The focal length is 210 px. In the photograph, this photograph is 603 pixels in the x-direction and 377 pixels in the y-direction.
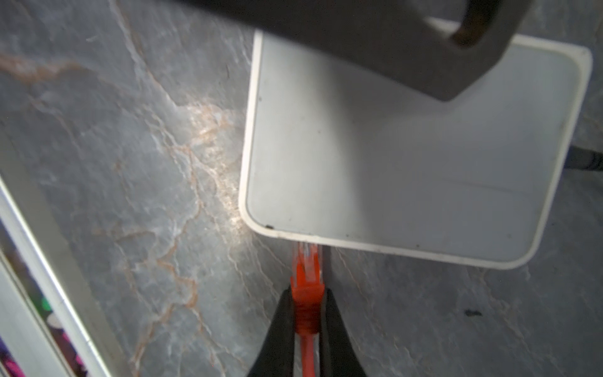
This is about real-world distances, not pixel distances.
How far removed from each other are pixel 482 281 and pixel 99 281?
0.18m

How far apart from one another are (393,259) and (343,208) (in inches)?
1.34

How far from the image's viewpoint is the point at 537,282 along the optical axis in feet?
0.33

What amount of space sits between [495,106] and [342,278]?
9.2 centimetres

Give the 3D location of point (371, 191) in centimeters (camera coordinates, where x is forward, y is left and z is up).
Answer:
(8.9, -2.8, -0.4)

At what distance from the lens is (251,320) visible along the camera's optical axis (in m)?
0.10

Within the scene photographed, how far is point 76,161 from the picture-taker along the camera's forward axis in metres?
0.09

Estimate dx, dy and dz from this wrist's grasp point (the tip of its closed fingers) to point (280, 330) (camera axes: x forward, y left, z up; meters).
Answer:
(-0.023, 0.007, 0.004)

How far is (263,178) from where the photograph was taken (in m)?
0.09

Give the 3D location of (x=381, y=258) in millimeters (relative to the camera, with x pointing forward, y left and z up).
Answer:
(96, -35, -33)

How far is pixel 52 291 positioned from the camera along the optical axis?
9.8 centimetres

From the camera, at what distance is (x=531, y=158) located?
0.09 meters

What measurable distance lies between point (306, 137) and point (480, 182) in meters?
0.07

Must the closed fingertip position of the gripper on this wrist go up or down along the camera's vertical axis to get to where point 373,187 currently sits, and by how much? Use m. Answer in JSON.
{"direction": "up", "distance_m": 0.048}

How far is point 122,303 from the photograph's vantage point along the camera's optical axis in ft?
0.32

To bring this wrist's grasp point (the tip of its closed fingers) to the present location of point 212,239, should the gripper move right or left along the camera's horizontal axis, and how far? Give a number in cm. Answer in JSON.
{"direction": "left", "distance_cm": 4.0}

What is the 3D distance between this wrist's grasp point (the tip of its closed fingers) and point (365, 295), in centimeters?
3.0

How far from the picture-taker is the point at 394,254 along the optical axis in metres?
0.10

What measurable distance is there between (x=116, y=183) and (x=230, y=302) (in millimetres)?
70

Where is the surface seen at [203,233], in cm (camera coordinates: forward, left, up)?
(9.3, 4.5, -2.2)

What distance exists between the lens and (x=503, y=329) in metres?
0.10

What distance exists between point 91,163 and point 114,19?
5.4cm
